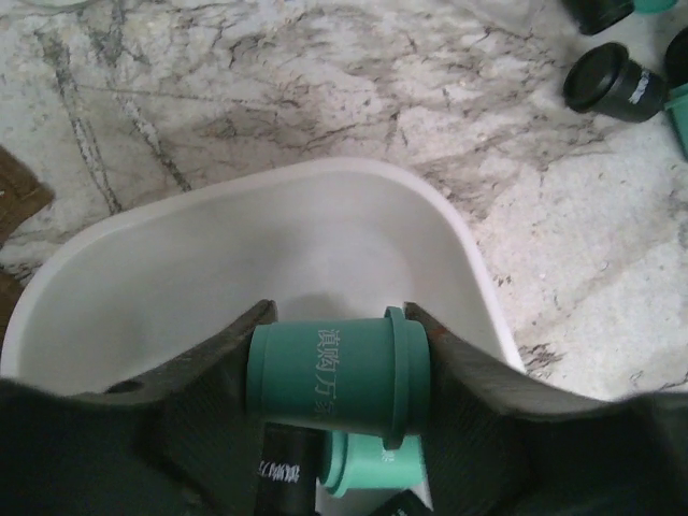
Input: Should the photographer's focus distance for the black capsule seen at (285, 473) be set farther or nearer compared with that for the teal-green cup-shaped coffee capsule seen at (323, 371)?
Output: farther
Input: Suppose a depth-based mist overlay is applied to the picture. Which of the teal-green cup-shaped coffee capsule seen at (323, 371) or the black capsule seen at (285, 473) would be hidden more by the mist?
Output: the black capsule
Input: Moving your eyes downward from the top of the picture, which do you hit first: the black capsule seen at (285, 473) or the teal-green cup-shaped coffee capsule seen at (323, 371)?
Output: the teal-green cup-shaped coffee capsule
